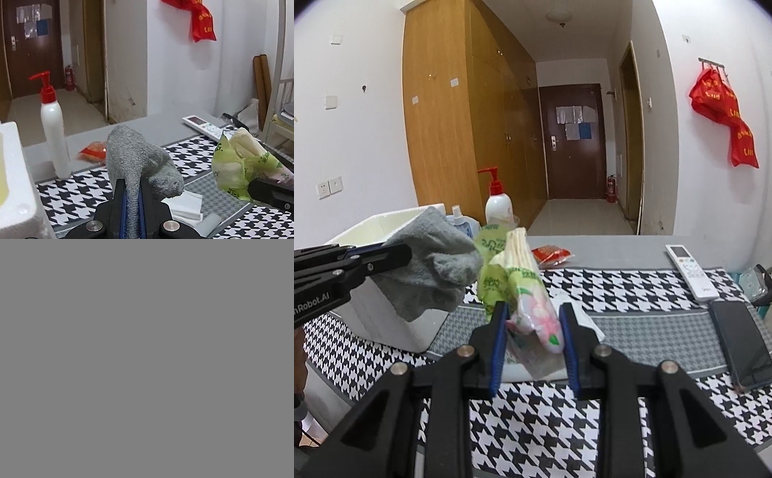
Is the grey knitted cloth at (138, 163) or is the red snack packet at (94, 151) the farther one from the camera?
Answer:
I'd go with the red snack packet.
Looking at this photo, what's the depth of the pump bottle at (55, 139)?
Answer:
Approximately 0.332 m.
Which one is farther, camera-wise: the spot at (242, 155) or the spot at (20, 187)?
Answer:
Farther: the spot at (242, 155)
What's the range from the camera to the spot at (174, 99)?
Answer:
Roughly 1.645 m from the viewpoint.
How far from the spot at (174, 99) is the pump bottle at (55, 139)?
Answer:
Somewhere around 1.380 m.
Of the two, the spot at (93, 59) and the spot at (202, 14), which is closest to the camera?
Answer:
I'd say the spot at (202, 14).
What's the distance to the spot at (3, 29) from the camera position?
Answer:
2.704 m, roughly.
